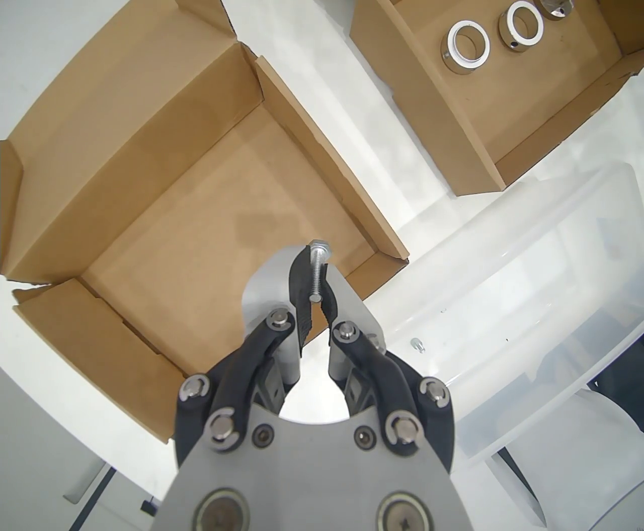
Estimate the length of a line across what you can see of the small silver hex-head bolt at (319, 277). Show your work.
Actual size ≈ 3.6 cm
Edges: (319, 302), (320, 240)
Size in the image = sqrt((320 - 319)^2 + (302 - 240)^2) = 62 px
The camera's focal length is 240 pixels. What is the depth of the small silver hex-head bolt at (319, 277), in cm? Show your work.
Depth = focal length * actual size / size in the image = 240 * 3.6 / 62 = 13.9 cm
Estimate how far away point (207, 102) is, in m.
0.20
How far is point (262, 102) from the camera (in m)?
0.24
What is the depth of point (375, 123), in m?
0.26
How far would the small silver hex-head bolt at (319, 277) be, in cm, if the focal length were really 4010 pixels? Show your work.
Depth = focal length * actual size / size in the image = 4010 * 3.6 / 62 = 232.8 cm
